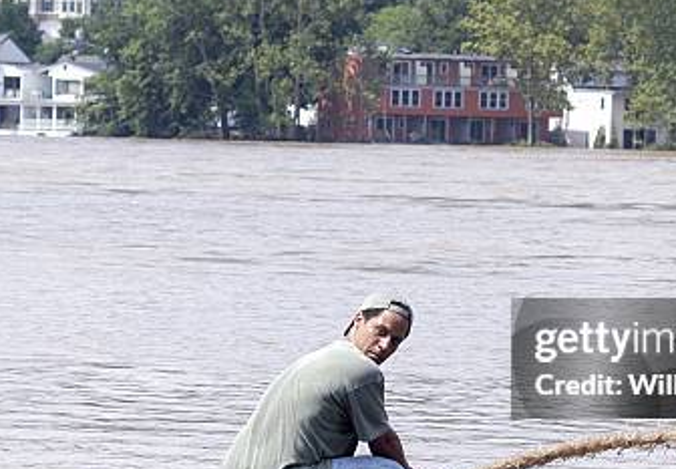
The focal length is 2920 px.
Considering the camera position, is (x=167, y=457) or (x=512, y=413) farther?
(x=512, y=413)

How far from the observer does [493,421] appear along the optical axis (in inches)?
1102

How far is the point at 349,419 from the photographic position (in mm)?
12710

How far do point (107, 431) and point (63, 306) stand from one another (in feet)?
66.3

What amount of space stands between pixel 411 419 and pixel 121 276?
90.0 ft

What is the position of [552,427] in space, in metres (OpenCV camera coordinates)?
(1.94, 1.75, 26.43)

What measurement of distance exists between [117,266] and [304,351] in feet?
66.8

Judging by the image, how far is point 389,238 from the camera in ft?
236

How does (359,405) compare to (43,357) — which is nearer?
(359,405)

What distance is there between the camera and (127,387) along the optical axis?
31379 millimetres

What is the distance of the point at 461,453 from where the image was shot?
24.8 meters

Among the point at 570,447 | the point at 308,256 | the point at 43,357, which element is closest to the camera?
the point at 570,447

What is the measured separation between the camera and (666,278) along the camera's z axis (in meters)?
56.0

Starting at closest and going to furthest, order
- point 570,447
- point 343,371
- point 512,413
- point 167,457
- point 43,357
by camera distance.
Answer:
point 343,371
point 570,447
point 167,457
point 512,413
point 43,357

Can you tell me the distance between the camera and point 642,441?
14.8m

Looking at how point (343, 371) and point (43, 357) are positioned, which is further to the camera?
point (43, 357)

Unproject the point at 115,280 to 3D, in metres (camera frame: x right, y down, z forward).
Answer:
(-4.07, 0.85, 53.64)

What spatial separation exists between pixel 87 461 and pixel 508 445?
4104 mm

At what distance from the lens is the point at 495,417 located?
28470 millimetres

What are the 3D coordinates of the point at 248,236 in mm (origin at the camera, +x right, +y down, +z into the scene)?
(-2208, 49, 72128)

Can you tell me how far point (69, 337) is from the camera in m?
39.4

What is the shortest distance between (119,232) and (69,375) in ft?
132

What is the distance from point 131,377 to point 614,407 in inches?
419
